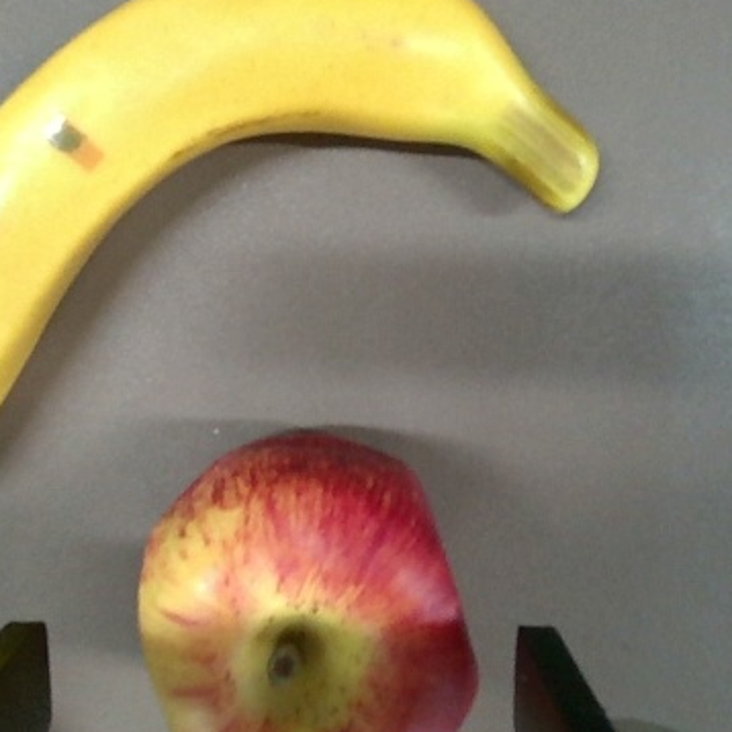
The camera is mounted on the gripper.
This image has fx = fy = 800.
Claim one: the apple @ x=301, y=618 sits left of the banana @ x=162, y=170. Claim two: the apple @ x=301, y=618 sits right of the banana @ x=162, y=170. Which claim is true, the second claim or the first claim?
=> the second claim
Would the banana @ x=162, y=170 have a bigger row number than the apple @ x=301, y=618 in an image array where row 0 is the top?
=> no
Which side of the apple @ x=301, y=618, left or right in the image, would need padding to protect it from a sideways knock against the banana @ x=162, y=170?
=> left
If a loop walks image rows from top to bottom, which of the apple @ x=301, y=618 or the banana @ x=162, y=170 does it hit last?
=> the apple
